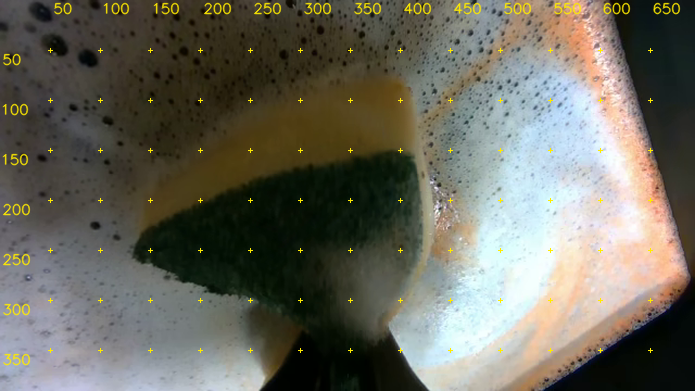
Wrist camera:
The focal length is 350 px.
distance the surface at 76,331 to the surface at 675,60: 155 mm.
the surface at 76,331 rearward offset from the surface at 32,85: 28 mm.
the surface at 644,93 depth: 87 mm.
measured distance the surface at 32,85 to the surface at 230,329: 71 mm.
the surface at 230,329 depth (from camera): 98 mm.
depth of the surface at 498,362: 146 mm.
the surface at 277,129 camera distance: 71 mm.
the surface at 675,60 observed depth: 78 mm.
